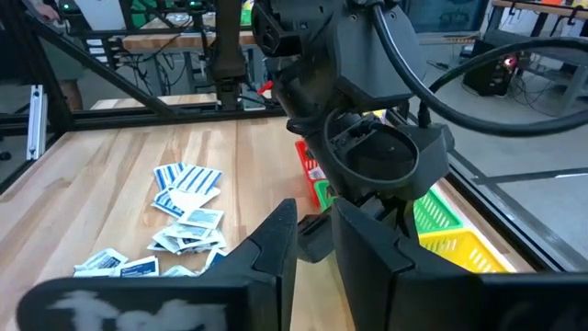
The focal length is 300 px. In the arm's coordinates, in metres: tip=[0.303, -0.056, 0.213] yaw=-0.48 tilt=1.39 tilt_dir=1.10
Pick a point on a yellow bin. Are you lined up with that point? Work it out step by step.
Yellow bin: at (456, 244)
Where the gripper would land, going straight down: below the picture
Gap right in the picture: about 0.167 m
Gap up in the picture: about 0.156 m
Picture right, in the arm's axes = (cos(yaw), sin(yaw)) = (cos(-0.48), sin(-0.48)) = (0.887, -0.462)
Picture up, in the arm's axes = (-sin(yaw), cos(yaw)) = (0.462, 0.887)
Move = gap right * picture right + gap up * picture up = 0.167 * (0.887, -0.462) + 0.156 * (0.462, 0.887) = (0.220, 0.061) m
Goal = tip + move = (0.303, -0.056) + (0.220, 0.061) = (0.523, 0.005) m
Distance to move = sqrt(0.220^2 + 0.061^2) = 0.228 m
Lined up (within 0.02 m)? 0.228 >= 0.02, so no
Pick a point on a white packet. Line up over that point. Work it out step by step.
White packet: at (107, 258)
Where the gripper would land, going straight down: below the picture
Gap right in the picture: about -0.248 m
Gap up in the picture: about 0.164 m
Picture right, in the arm's axes = (cos(yaw), sin(yaw)) = (cos(-0.48), sin(-0.48)) = (0.887, -0.462)
Picture up, in the arm's axes = (-sin(yaw), cos(yaw)) = (0.462, 0.887)
Move = gap right * picture right + gap up * picture up = -0.248 * (0.887, -0.462) + 0.164 * (0.462, 0.887) = (-0.144, 0.260) m
Goal = tip + move = (0.303, -0.056) + (-0.144, 0.260) = (0.159, 0.204) m
Distance to move = sqrt((-0.144)^2 + 0.260^2) = 0.297 m
Lined up to begin with (within 0.02 m)? 0.297 >= 0.02, so no
